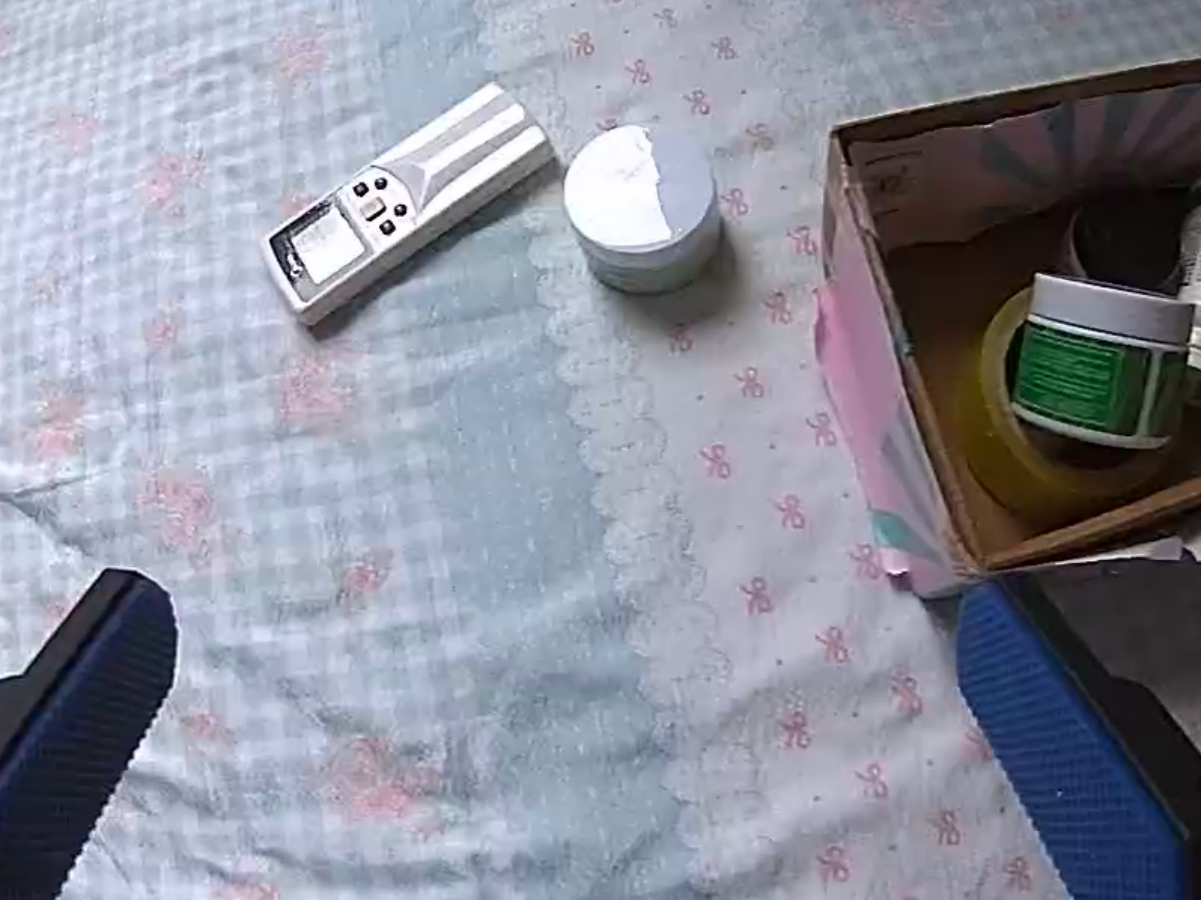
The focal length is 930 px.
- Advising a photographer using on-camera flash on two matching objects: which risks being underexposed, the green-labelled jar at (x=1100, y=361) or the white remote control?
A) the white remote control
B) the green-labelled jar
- A
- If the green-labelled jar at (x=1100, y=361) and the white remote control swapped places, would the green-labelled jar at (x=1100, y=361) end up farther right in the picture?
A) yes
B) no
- B
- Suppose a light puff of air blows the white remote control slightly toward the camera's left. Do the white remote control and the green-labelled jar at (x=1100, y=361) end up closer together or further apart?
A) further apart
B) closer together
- A
